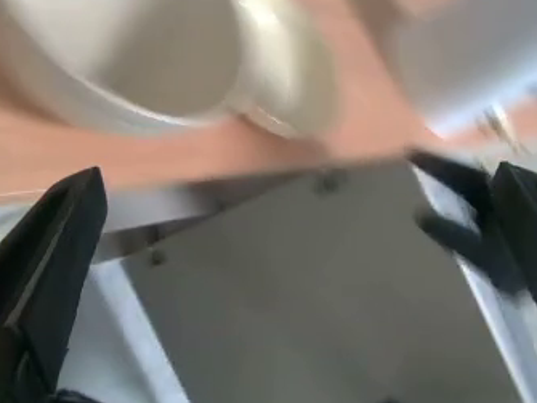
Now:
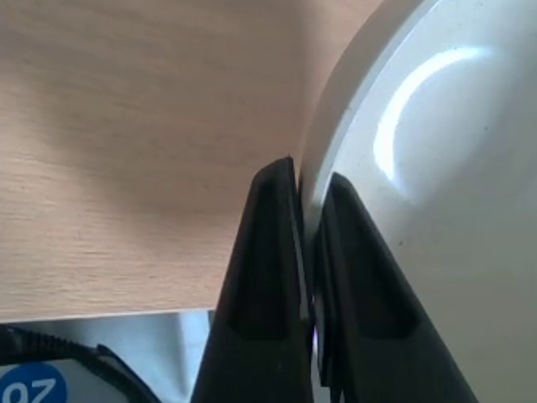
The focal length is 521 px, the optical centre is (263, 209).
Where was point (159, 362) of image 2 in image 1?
[124, 392]
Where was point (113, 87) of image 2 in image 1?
out of view
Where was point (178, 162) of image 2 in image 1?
out of view
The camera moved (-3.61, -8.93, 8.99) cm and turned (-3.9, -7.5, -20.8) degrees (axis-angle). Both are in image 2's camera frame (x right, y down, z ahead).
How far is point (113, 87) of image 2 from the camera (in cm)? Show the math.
Match in image 1: out of view, so can't triangulate
Depth ~ 14.0 cm
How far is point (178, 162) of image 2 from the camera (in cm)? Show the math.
Match in image 1: out of view, so can't triangulate
Depth ~ 15.5 cm
